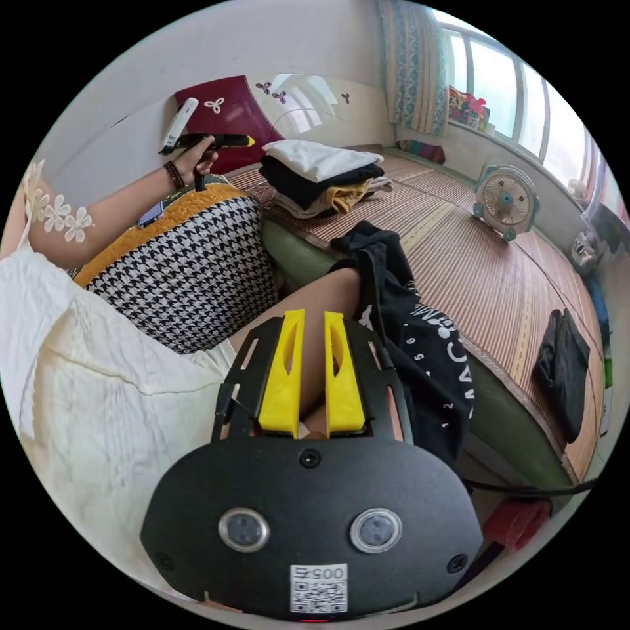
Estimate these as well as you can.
The range from the camera to pixel (185,205) is 499 millimetres.
Pixel (174,228) sits 446 millimetres from the camera.
Depth-wise, of pixel (386,198) and pixel (203,262), the nearer is pixel (203,262).
The direct distance between pixel (401,235) and pixel (384,224) works out to 81 millimetres.
From where the picture was taken, pixel (401,235) is about 587 millimetres away.
distance from pixel (386,198) to pixel (441,228) is roughly 308 millimetres
Between pixel (185,205) and pixel (174,228), the distance is 136 millimetres.
The camera depth at pixel (441,228) is 614 millimetres.
